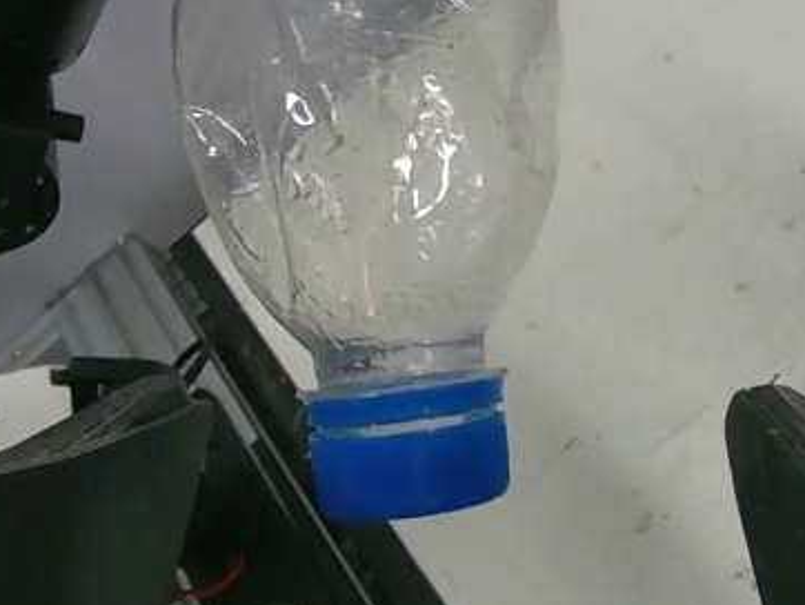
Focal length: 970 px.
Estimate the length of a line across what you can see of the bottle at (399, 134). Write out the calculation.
Actual size: about 5.3 cm
Endpoints: (185, 134), (554, 134)
Size in pixels = 554 - 185 = 369 px
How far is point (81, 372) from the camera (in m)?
0.490
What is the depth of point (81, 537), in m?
0.105
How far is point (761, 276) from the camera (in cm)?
54.6
